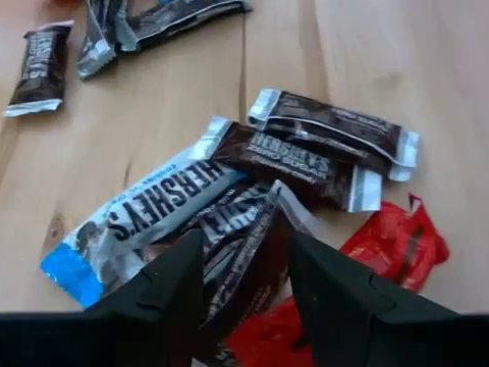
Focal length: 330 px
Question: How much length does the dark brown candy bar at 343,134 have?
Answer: approx. 0.076 metres

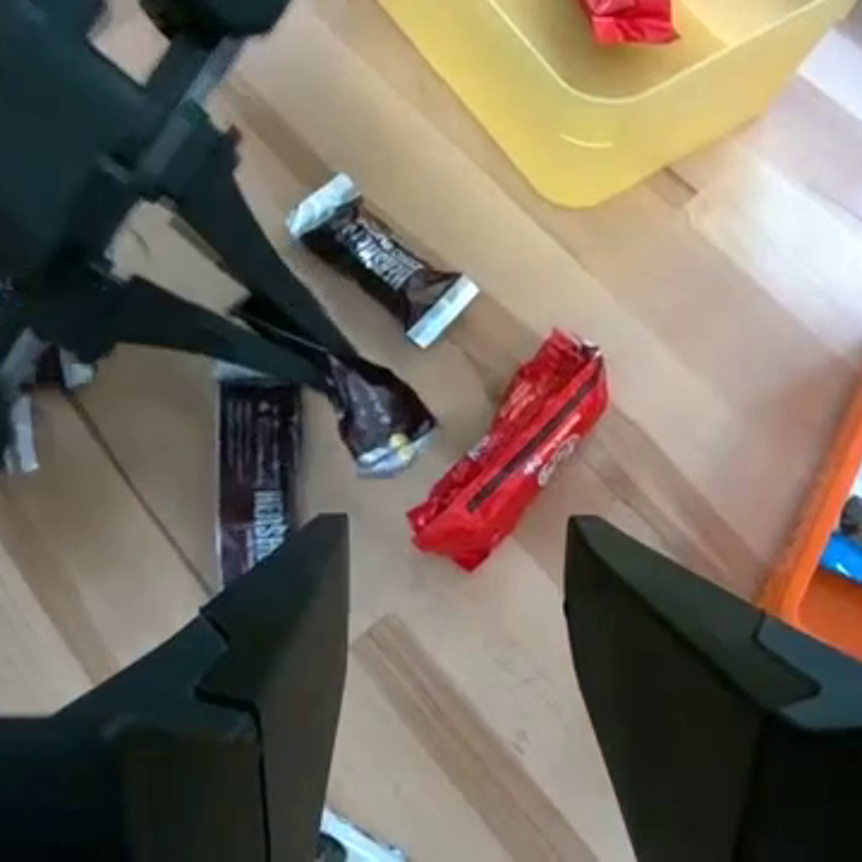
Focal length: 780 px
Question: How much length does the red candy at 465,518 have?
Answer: approx. 0.081 metres

